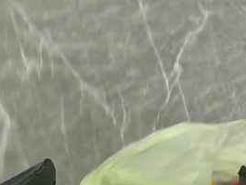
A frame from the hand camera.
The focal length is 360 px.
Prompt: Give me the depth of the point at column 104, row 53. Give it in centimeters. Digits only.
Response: 54.8

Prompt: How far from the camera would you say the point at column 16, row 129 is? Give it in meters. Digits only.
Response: 0.460

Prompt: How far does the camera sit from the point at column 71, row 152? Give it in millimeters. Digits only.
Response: 466

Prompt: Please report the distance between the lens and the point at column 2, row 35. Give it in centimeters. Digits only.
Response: 51.5

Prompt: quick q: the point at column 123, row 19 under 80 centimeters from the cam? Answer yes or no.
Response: Yes.

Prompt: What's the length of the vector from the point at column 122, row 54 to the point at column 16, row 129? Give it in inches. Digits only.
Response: 7.5

